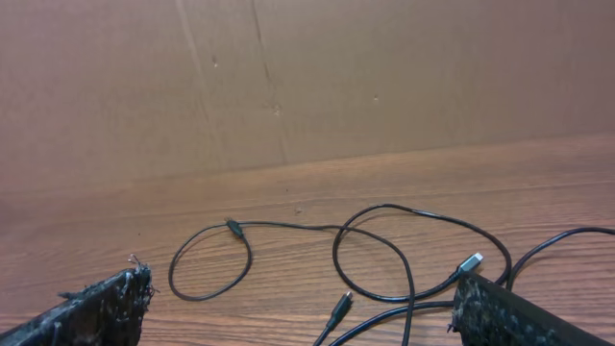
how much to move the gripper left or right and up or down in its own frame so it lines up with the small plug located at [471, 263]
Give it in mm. 164 mm to the right, then 139 mm down
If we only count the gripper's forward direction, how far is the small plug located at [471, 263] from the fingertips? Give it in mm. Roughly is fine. about 170 mm
